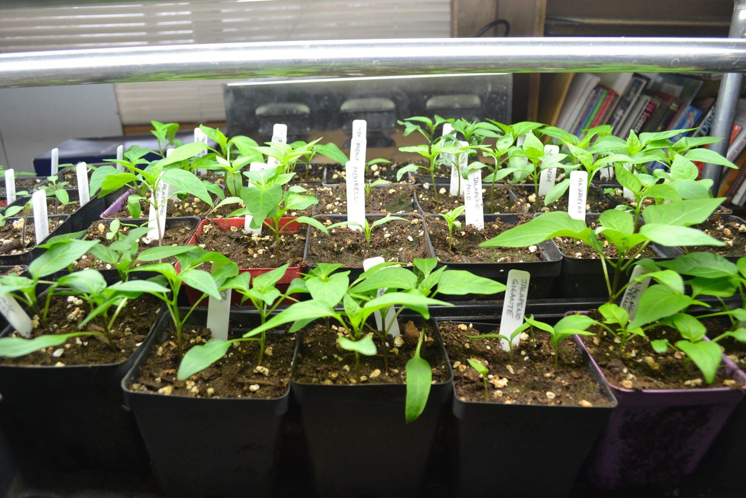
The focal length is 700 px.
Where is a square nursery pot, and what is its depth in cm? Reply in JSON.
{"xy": [501, 269], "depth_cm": 49.7}
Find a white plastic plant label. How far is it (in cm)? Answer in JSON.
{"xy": [514, 306], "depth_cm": 44.8}
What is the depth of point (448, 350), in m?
0.452
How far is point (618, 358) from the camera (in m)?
0.443
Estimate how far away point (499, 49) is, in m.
0.434
